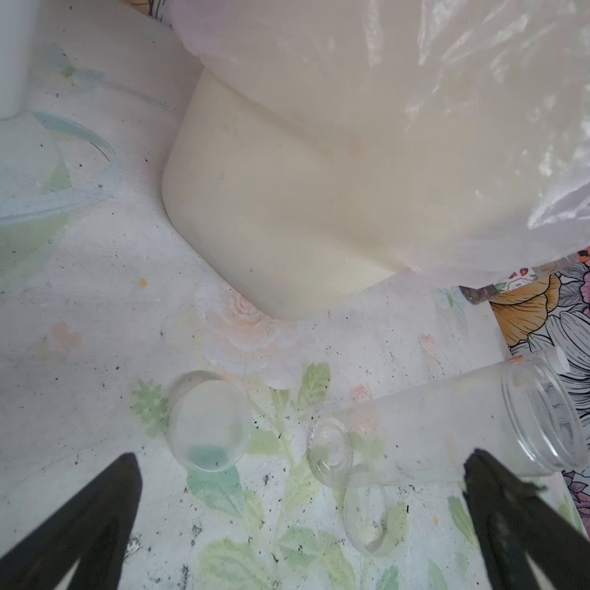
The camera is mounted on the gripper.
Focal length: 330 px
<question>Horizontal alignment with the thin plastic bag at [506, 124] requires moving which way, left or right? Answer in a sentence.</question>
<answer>From the hand's current position, the thin plastic bag at [506, 124] is to the right.</answer>
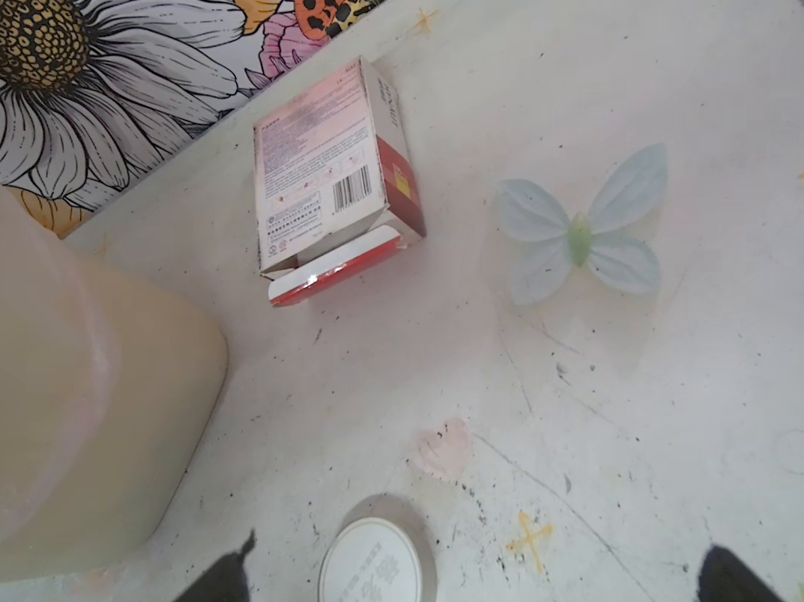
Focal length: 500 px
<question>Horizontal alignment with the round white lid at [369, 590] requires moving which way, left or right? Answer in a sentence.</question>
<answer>From the hand's current position, the round white lid at [369, 590] is to the left.</answer>
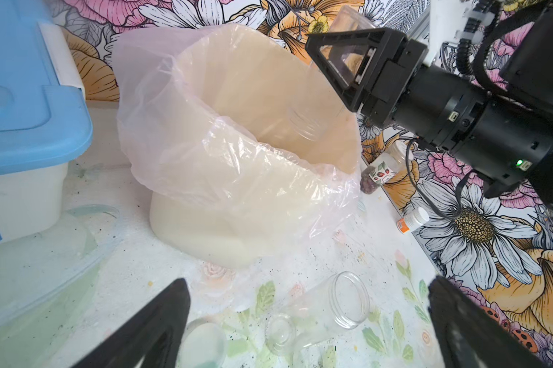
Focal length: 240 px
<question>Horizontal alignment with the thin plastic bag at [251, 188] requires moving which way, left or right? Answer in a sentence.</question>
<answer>From the hand's current position, the thin plastic bag at [251, 188] is to the left.</answer>
